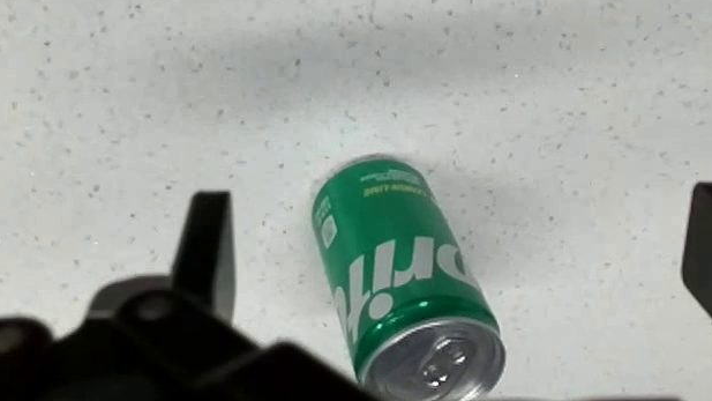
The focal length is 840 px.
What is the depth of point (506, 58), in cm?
37.0
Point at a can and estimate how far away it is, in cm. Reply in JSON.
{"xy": [418, 321], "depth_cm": 29.6}
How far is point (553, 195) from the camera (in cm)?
41.3
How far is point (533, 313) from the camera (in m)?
0.451
